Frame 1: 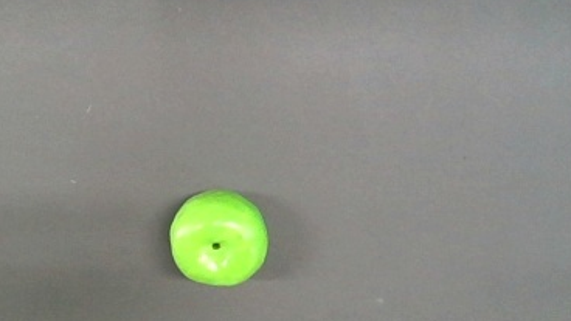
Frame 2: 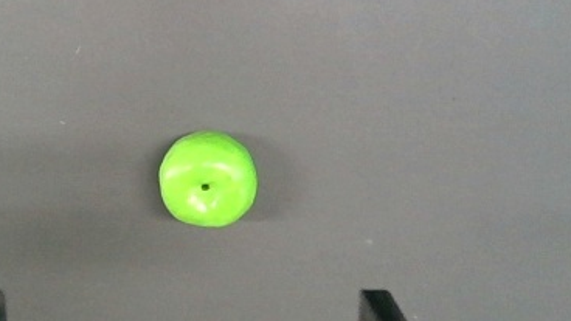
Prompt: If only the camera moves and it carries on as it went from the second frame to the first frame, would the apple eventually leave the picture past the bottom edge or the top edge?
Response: the bottom edge

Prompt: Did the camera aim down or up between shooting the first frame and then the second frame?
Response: down

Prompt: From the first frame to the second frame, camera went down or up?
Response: down

